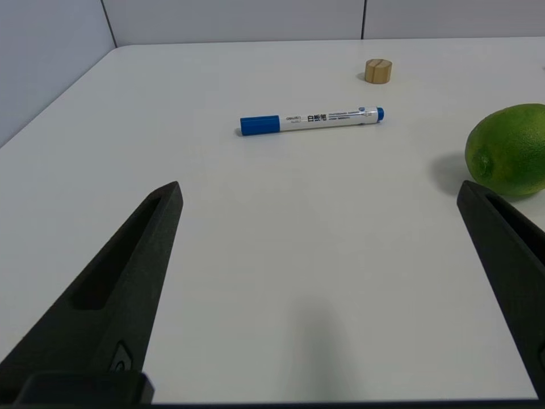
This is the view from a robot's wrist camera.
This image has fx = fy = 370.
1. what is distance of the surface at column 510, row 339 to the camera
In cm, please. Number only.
18.7
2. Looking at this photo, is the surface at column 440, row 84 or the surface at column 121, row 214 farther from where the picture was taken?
surface at column 440, row 84
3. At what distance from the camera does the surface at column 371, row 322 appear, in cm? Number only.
20.1
